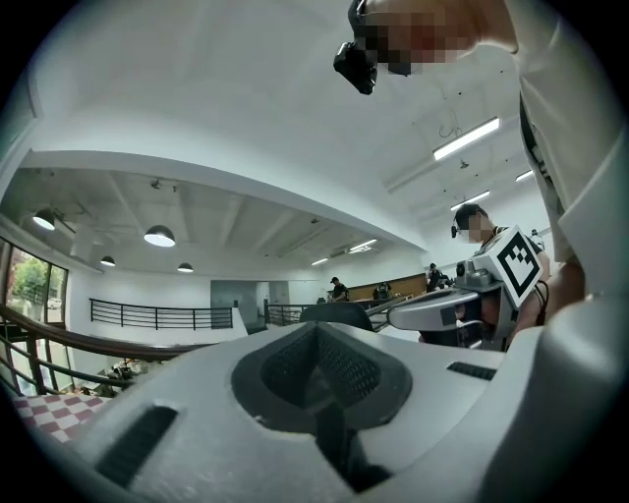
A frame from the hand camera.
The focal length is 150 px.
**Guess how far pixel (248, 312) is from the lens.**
586 cm.

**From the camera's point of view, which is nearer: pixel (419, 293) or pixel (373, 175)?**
Pixel (373, 175).

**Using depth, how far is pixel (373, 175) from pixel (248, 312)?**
671 cm.

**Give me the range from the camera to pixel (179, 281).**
439 cm.

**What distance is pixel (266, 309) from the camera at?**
617 cm.

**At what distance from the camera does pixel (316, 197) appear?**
149 cm.

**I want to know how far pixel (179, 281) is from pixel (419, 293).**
887 cm.

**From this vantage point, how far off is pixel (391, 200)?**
324 cm.

